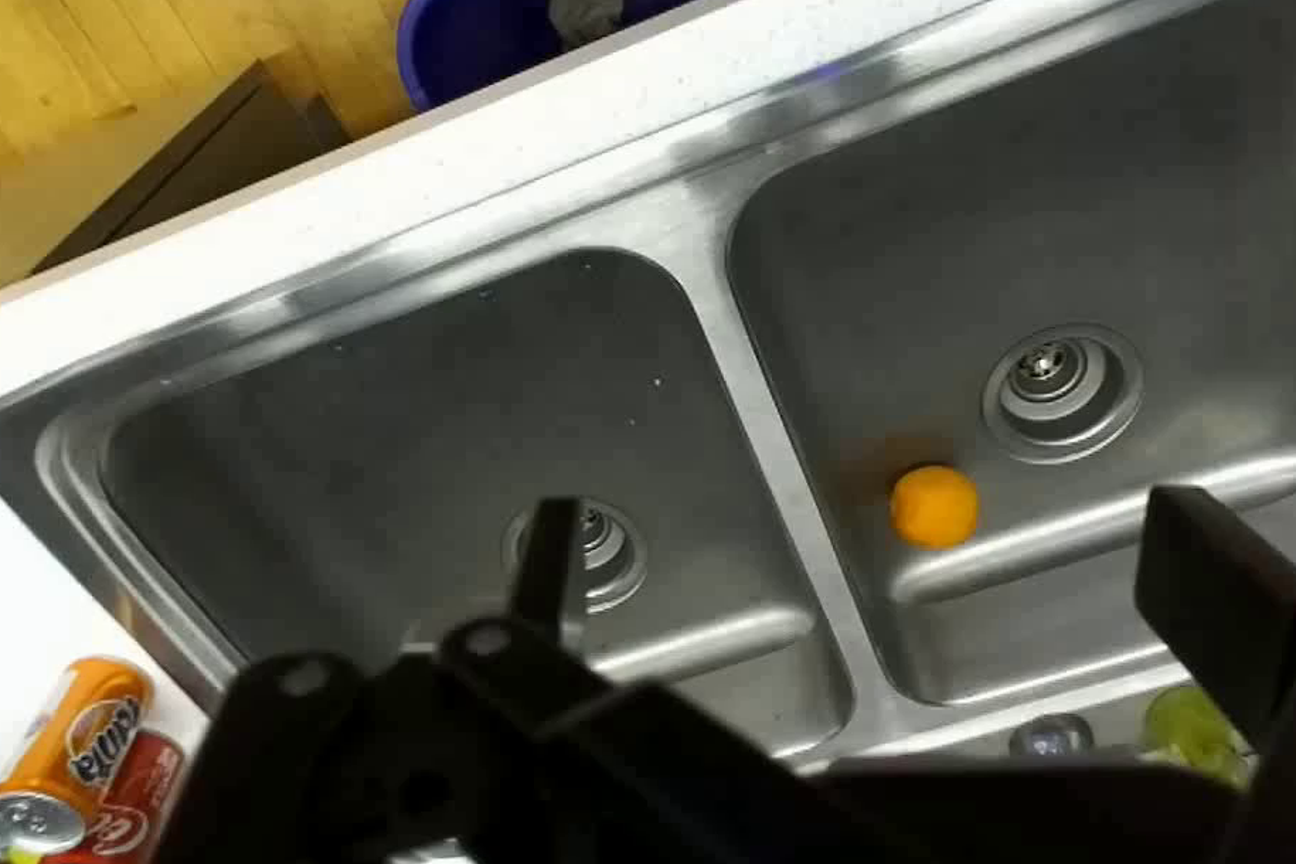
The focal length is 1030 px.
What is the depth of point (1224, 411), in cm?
73.8
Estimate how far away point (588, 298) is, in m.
0.67
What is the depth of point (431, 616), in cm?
81.4
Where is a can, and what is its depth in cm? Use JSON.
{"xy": [51, 789], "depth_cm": 57.7}
